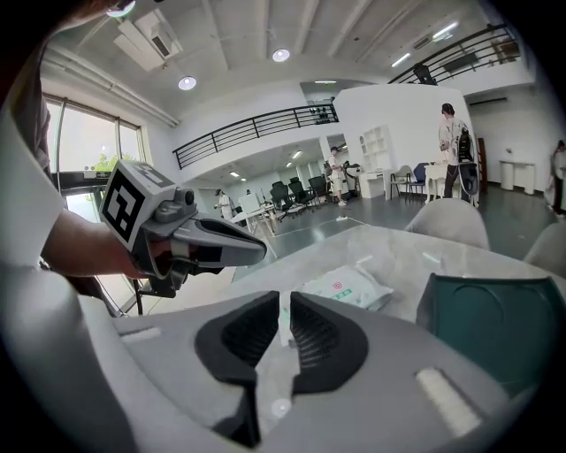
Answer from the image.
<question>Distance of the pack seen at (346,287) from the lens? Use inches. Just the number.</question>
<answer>8.7</answer>
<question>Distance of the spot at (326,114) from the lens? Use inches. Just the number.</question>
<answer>167.6</answer>
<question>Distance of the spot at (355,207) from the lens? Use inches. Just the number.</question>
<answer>125.5</answer>
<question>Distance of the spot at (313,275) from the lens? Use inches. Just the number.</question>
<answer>13.4</answer>
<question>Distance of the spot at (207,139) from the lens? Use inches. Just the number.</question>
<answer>153.2</answer>
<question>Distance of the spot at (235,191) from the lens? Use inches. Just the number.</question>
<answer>255.6</answer>
